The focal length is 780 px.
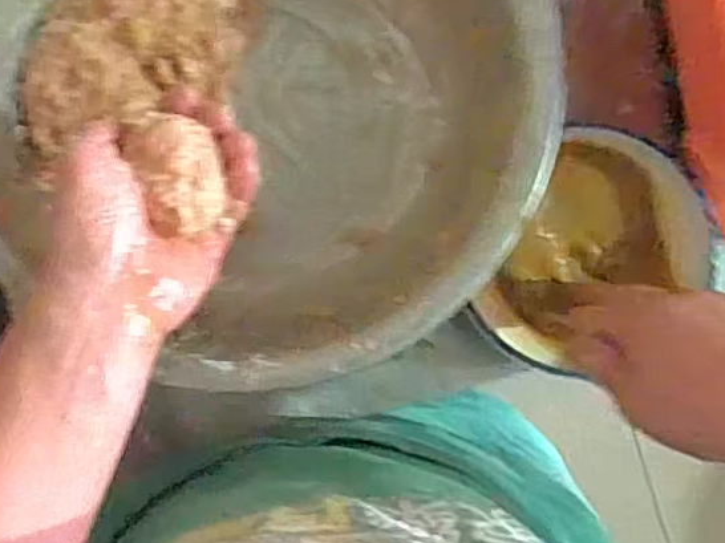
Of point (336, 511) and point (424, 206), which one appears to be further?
point (424, 206)

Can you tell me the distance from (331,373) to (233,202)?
11.1cm

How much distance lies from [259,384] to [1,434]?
15.5 centimetres

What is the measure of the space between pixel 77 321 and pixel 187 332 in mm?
140

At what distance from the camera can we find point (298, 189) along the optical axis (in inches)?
21.12

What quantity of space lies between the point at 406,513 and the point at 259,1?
0.361 m

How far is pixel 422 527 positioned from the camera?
335 millimetres

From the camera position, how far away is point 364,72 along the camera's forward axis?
1.803 ft

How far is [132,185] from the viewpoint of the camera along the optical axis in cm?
35.7

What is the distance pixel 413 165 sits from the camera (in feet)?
1.774

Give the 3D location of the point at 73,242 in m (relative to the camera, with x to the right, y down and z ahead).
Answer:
(-0.129, -0.013, 0.330)

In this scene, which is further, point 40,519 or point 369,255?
point 369,255

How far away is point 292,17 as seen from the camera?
0.546m

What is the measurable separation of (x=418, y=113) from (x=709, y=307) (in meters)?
0.224

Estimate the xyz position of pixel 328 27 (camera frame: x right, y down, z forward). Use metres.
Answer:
(-0.026, -0.172, 0.551)

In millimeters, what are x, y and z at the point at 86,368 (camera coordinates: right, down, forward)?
(-121, 42, 326)

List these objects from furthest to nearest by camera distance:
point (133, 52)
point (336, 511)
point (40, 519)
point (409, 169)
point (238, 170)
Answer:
1. point (409, 169)
2. point (133, 52)
3. point (238, 170)
4. point (336, 511)
5. point (40, 519)

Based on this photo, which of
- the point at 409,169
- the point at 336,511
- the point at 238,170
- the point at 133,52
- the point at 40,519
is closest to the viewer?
the point at 40,519

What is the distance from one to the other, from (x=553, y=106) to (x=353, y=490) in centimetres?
24.0

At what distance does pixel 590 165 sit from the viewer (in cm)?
52.9

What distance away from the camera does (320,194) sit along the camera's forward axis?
538 mm

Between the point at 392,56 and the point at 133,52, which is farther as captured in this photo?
the point at 392,56

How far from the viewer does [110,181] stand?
34.7 cm
